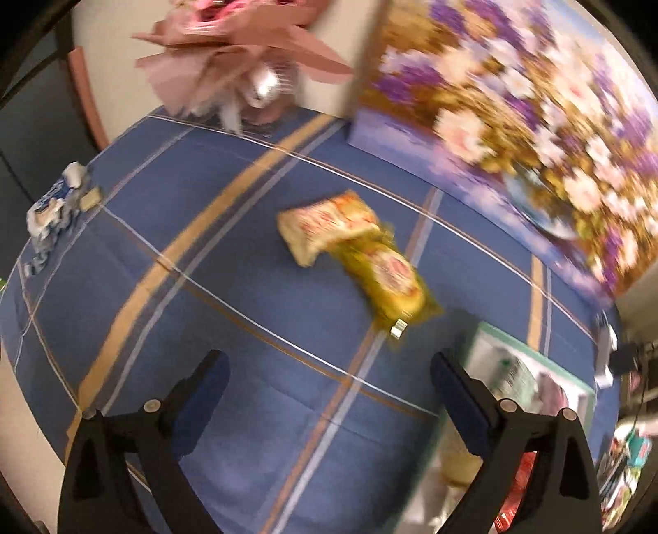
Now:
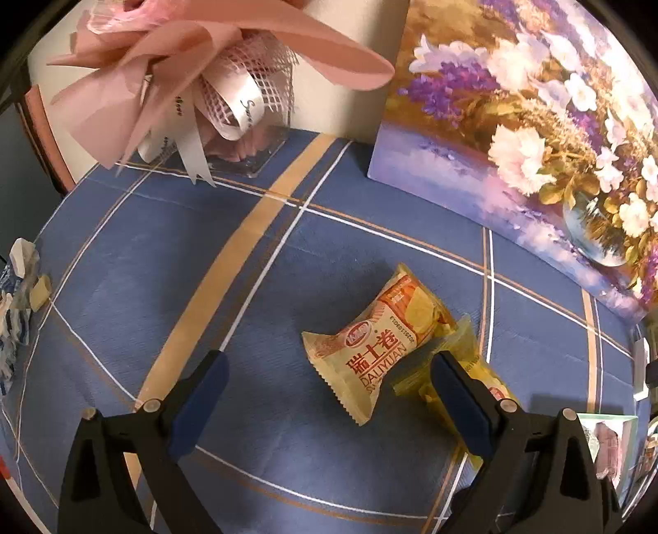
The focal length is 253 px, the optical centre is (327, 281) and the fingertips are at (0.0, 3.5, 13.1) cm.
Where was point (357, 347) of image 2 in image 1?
[306, 216]
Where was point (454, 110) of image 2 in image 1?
[411, 98]
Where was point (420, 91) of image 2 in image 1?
[386, 85]
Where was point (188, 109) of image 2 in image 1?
[231, 86]
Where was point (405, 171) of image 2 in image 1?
[374, 140]
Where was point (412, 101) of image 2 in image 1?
[380, 92]
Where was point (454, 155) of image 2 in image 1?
[410, 130]
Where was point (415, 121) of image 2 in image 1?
[382, 106]
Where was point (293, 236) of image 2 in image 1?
[290, 173]
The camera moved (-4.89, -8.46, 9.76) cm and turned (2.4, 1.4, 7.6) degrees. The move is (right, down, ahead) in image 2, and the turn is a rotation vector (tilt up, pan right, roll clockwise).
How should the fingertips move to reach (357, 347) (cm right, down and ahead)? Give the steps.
In image 1: (306, 216)
Lens distortion: small
With the camera's turn undone = (306, 216) rotated by (-2.4, -1.4, -7.6) degrees = (292, 231)
Disparity in y = 231 - 347 = -116 px
Pixels from centre = 231 - 281 = -50 px
Depth = (focal length * move down - pixels from centre * move ahead) / disparity = (253 * (-8.46) - (-50) * 9.76) / (-116) = (-2140.38 - (-488)) / (-116) = -1652.38 / (-116) = 14.2 cm
Right of the camera = (x - centre x) * depth / focal length = (357 - 327) * 14.2 / 253 = 1.7 cm
Down from the camera = (y - centre y) * depth / focal length = (347 - 281) * 14.2 / 253 = 3.7 cm
From the fingertips = (right, down, depth) - fingertips = (1.7, 3.7, 14.2) - (0.0, 3.5, 13.1) = (1.7, 0.2, 1.1) cm
Between the fingers? maybe
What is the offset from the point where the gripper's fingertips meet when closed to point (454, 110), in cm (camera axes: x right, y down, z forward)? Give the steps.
In image 1: (411, 98)
Lens distortion: too large to triangulate
Depth: about 17.6 cm
Right of the camera: about 12.0 cm
Down from the camera: about -16.3 cm
From the fingertips = (right, down, depth) - fingertips = (12.0, -16.3, 17.6) - (0.0, 3.5, 13.1) = (12.0, -19.8, 4.5) cm
Between the fingers? no
